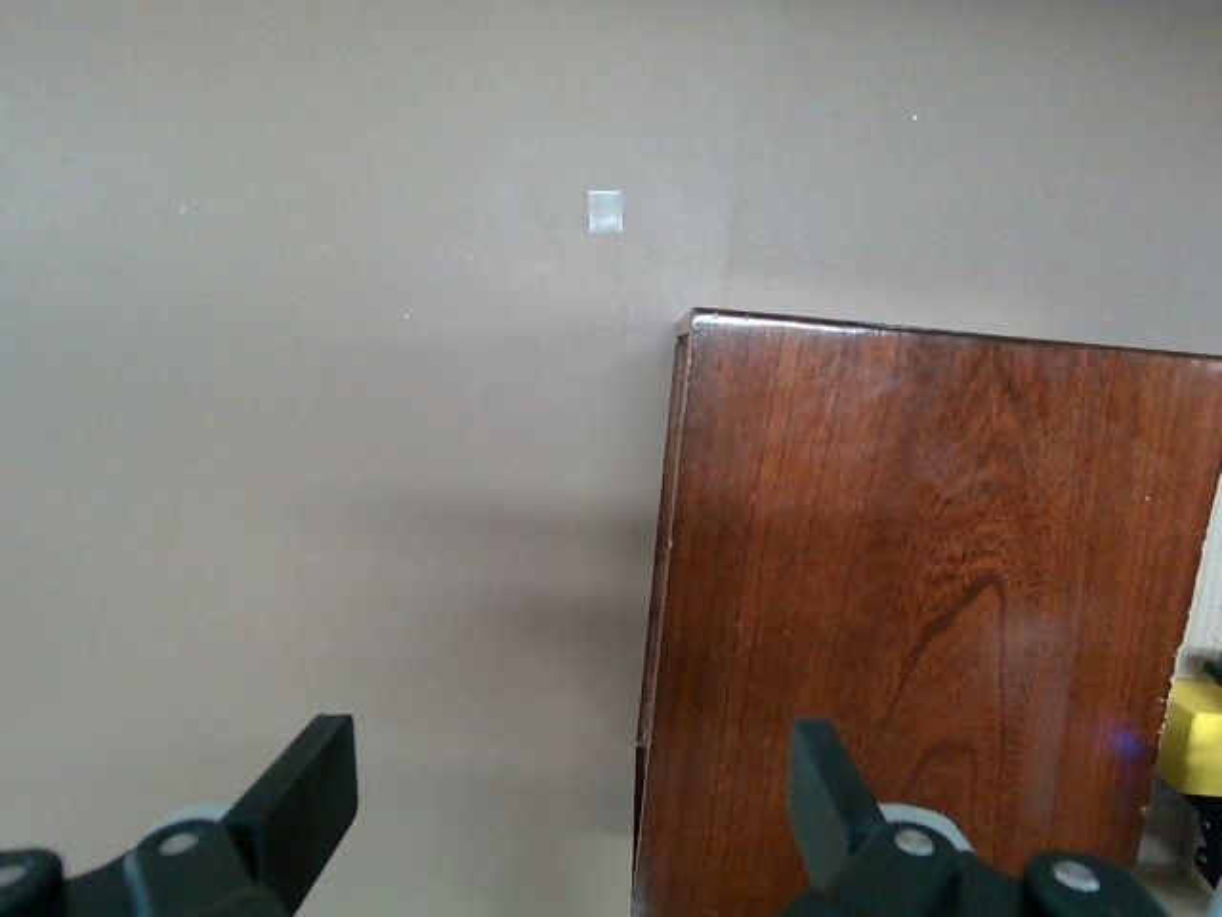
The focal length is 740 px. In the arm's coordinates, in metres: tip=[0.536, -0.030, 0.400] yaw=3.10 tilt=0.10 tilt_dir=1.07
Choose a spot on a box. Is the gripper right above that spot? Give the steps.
Box: at (919, 574)
Going straight down, the gripper lands at: (627, 452)
Gap right in the image ≈ 0.147 m
Gap up in the image ≈ -0.028 m
Image right, in the arm's axes = (cos(yaw), sin(yaw)) = (cos(3.10), sin(3.10)) = (-0.999, 0.042)
Image up, in the arm's axes = (-sin(yaw), cos(yaw)) = (-0.042, -0.999)
Move = gap right · image right + gap up · image up = 0.147 · (-0.999, 0.042) + (-0.028) · (-0.042, -0.999) = (-0.146, 0.034) m
Goal = tip + move = (0.536, -0.030) + (-0.146, 0.034) = (0.390, 0.004) m
Length of the move = √((-0.146)² + 0.034²) = 0.150 m
Lined up (within 0.02 m)? 0.150 ≥ 0.02, so no
